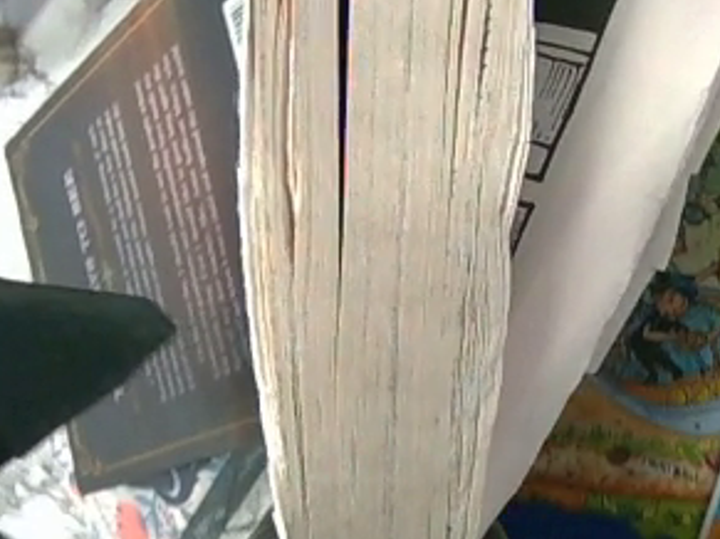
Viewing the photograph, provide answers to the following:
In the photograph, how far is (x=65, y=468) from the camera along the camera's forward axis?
1.663ft

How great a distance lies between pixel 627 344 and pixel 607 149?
2.46 inches

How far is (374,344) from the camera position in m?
0.096

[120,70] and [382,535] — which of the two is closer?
[382,535]

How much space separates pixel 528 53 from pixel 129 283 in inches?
10.68

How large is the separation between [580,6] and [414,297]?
0.044 m

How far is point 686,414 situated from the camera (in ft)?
0.518

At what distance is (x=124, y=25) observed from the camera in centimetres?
33.4

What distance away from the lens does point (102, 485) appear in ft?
1.222

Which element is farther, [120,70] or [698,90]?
[120,70]

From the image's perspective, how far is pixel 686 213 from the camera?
0.156 metres

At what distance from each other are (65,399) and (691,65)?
19.2cm

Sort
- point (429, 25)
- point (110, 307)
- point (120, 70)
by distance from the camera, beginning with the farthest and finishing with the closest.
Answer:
point (120, 70), point (110, 307), point (429, 25)

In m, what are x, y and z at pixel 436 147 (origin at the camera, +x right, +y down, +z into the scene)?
(0.007, -0.011, 0.093)

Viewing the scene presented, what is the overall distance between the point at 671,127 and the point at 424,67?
0.117 feet

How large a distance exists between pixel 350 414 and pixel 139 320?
0.513 ft

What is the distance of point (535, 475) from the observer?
18.8 centimetres

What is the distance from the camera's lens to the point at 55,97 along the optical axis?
0.376 meters

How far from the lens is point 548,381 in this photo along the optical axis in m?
0.116

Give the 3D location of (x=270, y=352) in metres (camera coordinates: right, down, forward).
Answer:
(-0.009, 0.009, 0.099)

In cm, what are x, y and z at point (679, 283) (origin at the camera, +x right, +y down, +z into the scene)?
(5.3, 0.2, 15.8)

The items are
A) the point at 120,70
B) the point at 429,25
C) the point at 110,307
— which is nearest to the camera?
the point at 429,25
